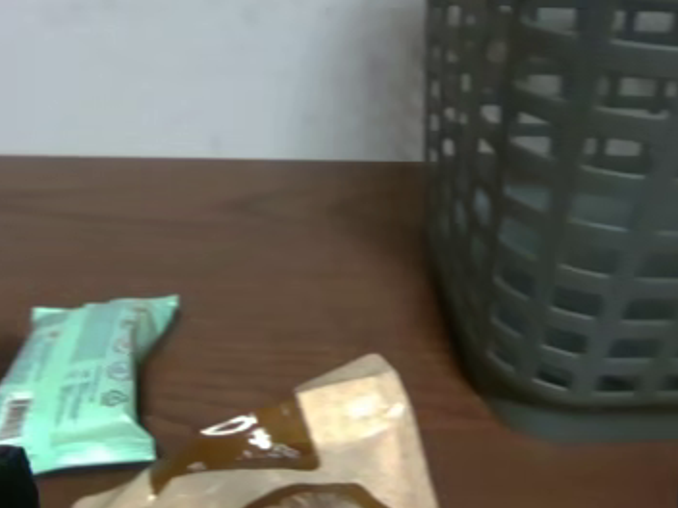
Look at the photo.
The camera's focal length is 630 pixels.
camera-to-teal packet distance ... 28.9 cm.
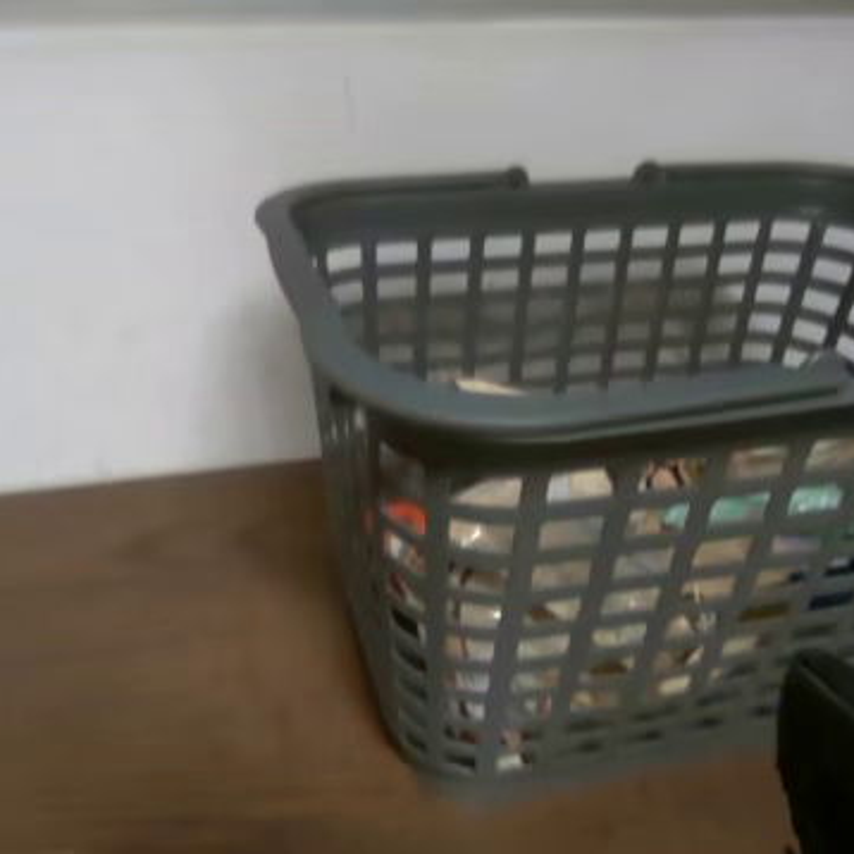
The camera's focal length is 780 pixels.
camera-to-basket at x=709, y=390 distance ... 25.2 cm.
